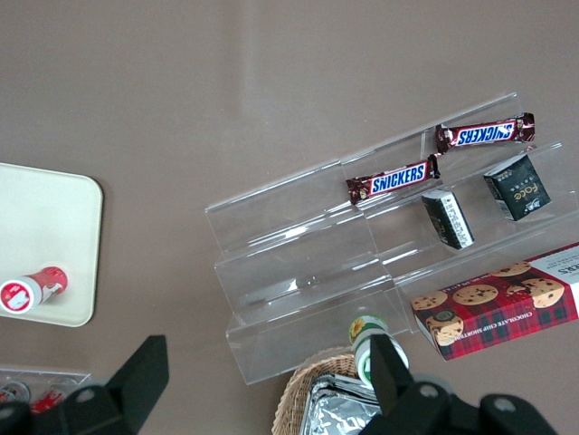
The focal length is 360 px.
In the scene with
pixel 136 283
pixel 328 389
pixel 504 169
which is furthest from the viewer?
pixel 136 283

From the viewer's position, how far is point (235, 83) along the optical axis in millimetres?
563

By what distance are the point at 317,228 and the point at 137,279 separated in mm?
314

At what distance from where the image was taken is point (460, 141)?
0.533m

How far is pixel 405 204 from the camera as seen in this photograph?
58.1 cm

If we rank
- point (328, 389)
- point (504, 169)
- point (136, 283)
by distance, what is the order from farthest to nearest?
1. point (136, 283)
2. point (328, 389)
3. point (504, 169)

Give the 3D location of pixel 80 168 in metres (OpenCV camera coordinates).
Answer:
(-0.345, -0.075, 0.580)

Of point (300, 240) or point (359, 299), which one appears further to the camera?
point (300, 240)

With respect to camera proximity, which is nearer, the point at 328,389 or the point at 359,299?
the point at 359,299

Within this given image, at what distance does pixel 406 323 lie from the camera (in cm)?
43.3

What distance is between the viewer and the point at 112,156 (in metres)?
0.577

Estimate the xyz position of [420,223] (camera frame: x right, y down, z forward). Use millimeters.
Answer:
(204, 14, 586)

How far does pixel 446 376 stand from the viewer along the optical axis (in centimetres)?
62.0

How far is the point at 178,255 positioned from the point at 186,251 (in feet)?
0.049

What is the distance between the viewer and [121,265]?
1.967 ft

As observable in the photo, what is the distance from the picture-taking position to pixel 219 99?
1.856 feet

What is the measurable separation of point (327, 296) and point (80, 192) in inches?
16.86

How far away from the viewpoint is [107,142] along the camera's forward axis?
57.4 cm

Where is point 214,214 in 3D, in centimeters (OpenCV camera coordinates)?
(-13.0, -0.1, 58.4)

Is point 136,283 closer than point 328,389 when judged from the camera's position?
No

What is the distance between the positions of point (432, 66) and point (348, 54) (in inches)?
5.18

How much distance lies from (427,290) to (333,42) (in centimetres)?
40.5

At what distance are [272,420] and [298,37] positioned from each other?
2.058ft
